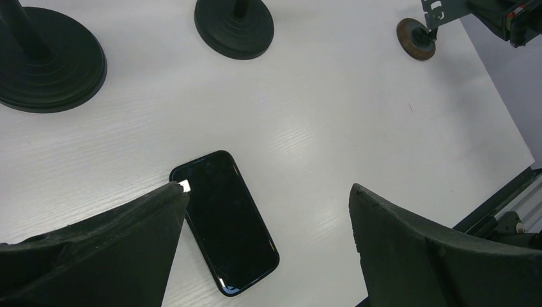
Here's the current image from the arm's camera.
The gripper's remaining advance to be level with the phone is 4.0 cm.
To be in line with the phone, the fingertips should slide 4.1 cm to the left.
